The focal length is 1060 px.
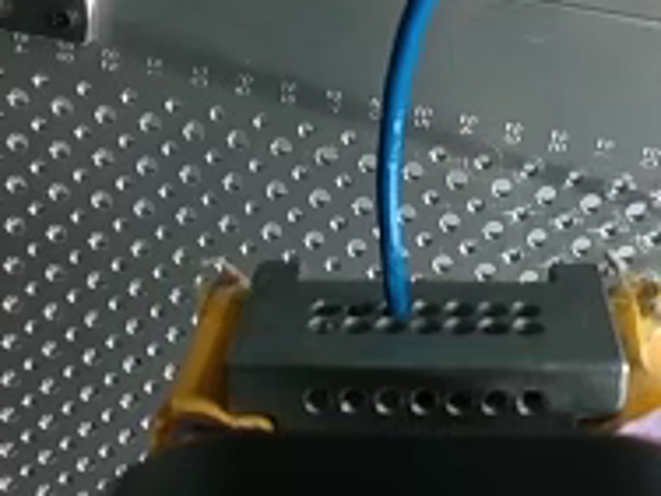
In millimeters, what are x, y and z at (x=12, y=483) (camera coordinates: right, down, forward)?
(-172, 129, 595)

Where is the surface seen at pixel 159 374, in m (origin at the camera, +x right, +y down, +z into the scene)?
(-0.087, 0.065, 0.553)

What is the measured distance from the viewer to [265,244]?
0.519 metres

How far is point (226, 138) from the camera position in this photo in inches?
19.84

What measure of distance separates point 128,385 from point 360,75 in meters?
0.207

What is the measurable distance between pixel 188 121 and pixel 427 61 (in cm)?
11.7

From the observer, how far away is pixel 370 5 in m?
0.464

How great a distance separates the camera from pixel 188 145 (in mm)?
509

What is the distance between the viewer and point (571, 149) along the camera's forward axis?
18.63 inches

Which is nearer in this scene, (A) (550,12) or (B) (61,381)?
(A) (550,12)

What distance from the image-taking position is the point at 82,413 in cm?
57.1

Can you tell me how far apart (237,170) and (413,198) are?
0.084m

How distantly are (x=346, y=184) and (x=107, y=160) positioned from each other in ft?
0.384

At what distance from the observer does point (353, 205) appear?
503 millimetres

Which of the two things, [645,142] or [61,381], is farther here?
[61,381]

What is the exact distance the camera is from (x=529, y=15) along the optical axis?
456 millimetres
